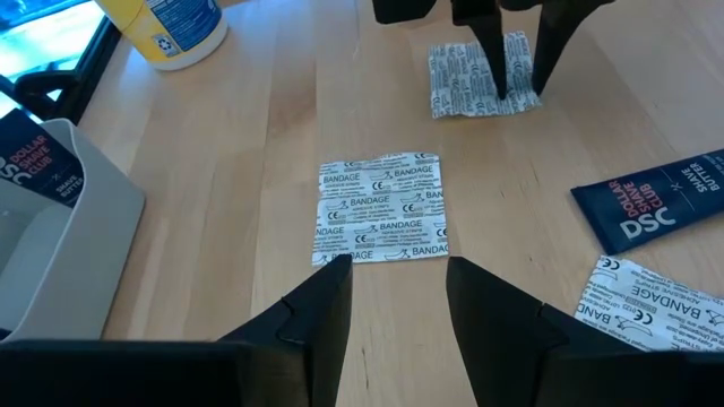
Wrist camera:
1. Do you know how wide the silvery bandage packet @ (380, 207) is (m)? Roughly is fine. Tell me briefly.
Somewhere near 0.09 m.
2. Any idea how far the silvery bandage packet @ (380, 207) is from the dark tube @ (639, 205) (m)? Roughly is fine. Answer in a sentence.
They're about 0.15 m apart.
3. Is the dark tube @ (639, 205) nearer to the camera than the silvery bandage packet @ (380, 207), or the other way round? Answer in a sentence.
The nearer one is the dark tube.
